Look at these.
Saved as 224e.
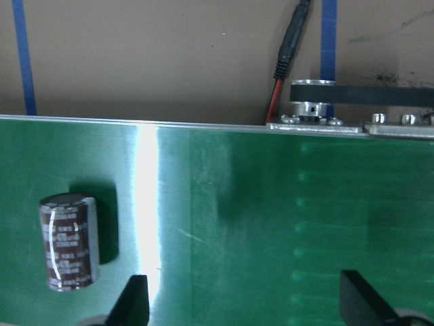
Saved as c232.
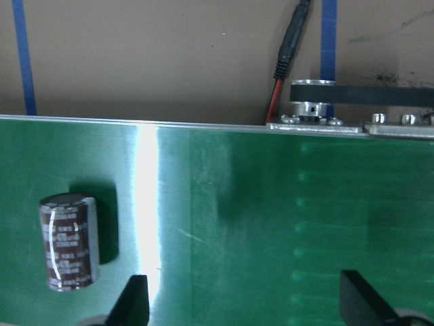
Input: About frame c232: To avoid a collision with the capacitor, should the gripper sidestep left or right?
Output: Right
